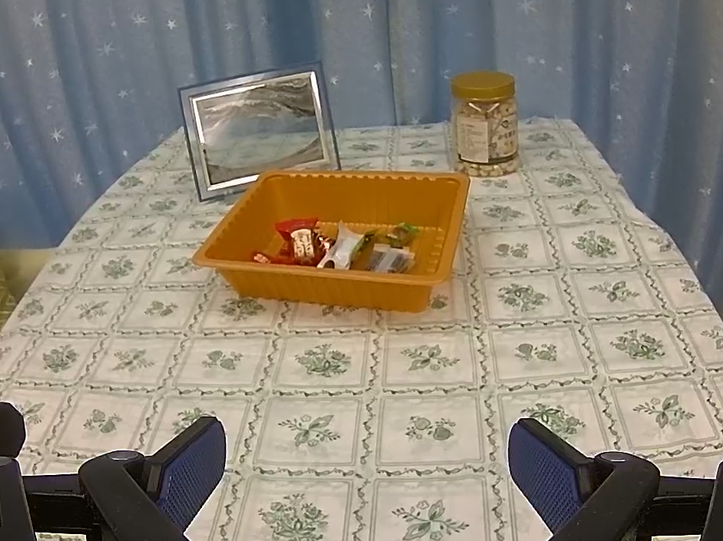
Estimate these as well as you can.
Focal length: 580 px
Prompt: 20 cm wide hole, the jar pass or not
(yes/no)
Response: Yes.

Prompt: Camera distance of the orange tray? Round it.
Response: Around 71 cm.

